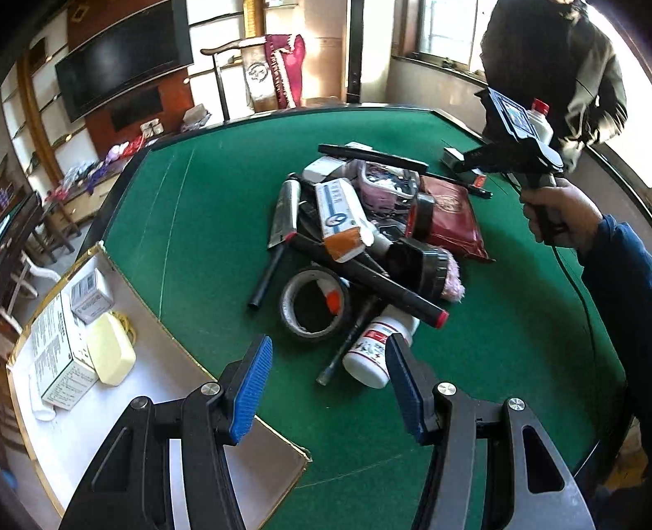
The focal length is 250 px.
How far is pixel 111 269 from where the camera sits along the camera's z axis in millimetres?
216

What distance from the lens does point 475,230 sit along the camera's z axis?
0.242m

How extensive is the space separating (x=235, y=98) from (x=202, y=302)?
210.4 cm

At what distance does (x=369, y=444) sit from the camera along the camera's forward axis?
14.2 cm

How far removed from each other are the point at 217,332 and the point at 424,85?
197.0 cm

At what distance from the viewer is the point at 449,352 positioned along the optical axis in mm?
185

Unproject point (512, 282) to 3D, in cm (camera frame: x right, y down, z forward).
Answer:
(21.1, 1.7, 23.0)

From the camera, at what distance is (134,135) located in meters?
1.493

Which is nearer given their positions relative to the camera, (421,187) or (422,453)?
(422,453)

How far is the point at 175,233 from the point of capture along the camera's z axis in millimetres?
277

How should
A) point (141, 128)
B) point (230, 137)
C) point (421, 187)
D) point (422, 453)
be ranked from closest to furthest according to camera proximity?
point (422, 453)
point (421, 187)
point (230, 137)
point (141, 128)

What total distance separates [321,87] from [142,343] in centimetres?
222.5

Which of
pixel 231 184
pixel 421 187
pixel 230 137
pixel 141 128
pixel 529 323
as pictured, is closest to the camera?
pixel 529 323

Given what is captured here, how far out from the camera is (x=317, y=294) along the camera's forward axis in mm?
217

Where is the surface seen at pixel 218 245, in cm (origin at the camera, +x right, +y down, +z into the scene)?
(-11.9, -2.2, 26.2)

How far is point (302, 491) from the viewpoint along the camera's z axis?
4.70 inches

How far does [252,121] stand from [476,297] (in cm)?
58.1

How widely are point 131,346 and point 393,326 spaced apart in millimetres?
224

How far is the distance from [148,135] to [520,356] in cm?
249.7

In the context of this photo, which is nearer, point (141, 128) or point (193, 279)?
point (193, 279)

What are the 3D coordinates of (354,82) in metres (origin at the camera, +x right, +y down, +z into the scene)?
(0.212, -1.360, 1.517)

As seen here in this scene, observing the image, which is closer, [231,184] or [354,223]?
[354,223]

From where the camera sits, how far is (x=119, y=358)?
0.151m
